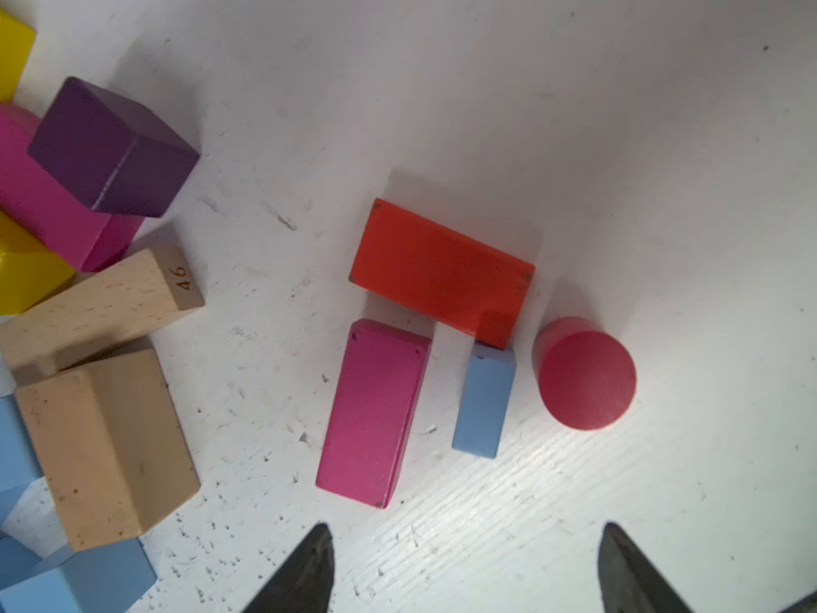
If a vertical line is drawn on the image halfway between the red cylinder located at (584, 378) and the purple cube located at (113, 148), is the red cylinder located at (584, 378) to its left or right? Right.
To drag the purple cube located at (113, 148) away from the centre of the photo, which way should it be pulled, left or right? Left.
Suppose the red cylinder located at (584, 378) stays put and the magenta bar located at (373, 413) gets nudged toward it. Seen from the camera, does the magenta bar located at (373, 413) slide left or right? Right.
